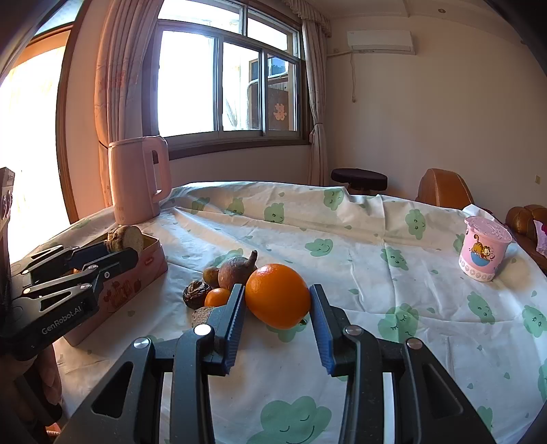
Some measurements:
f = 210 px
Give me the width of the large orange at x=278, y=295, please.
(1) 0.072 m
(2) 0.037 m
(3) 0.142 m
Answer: (2)
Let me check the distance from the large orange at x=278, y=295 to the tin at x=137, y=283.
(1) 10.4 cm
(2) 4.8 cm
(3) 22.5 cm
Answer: (3)
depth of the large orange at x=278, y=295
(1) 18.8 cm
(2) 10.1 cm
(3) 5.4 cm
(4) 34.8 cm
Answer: (2)
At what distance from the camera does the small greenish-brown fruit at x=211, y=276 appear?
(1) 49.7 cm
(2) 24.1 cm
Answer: (2)
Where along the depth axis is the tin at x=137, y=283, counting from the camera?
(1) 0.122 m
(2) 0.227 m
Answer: (2)
